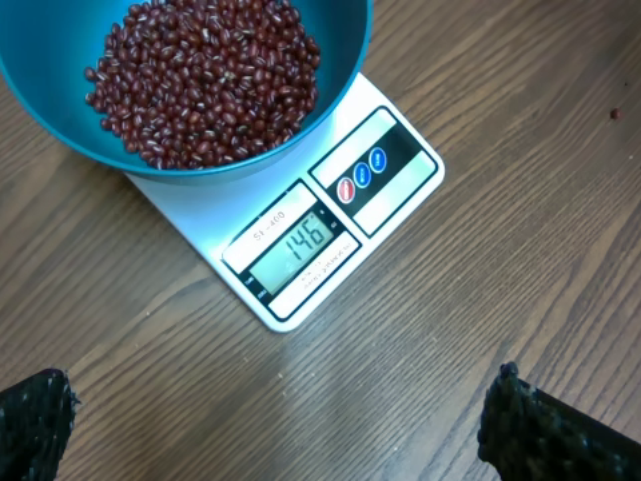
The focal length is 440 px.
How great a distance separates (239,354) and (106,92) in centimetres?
16.8

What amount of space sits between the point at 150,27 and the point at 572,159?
0.957ft

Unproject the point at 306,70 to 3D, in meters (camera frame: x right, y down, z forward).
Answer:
(-0.008, -0.095, 0.241)

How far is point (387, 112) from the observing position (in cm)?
28.1

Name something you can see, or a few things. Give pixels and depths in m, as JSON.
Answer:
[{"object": "bowl", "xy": [30, 92], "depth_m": 0.176}, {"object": "bare worktop", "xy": [604, 241], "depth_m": 0.310}, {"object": "scale", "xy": [289, 306], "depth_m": 0.253}, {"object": "beans", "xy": [206, 74], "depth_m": 0.227}]

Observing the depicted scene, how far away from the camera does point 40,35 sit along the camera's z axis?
0.199 metres

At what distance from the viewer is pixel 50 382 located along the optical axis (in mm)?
83

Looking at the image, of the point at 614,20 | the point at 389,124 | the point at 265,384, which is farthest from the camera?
the point at 614,20

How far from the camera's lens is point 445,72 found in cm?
31.7

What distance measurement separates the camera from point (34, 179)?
26.0 centimetres

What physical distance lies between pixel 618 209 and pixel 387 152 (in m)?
0.172

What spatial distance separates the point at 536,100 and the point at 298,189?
0.192m

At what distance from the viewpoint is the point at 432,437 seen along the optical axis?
0.871 feet

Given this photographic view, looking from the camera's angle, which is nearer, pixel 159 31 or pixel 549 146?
pixel 159 31

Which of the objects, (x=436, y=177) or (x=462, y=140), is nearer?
(x=436, y=177)

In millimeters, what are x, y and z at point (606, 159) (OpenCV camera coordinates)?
(202, -57, 322)

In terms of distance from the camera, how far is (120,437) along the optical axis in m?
0.239

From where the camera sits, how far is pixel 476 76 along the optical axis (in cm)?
32.0
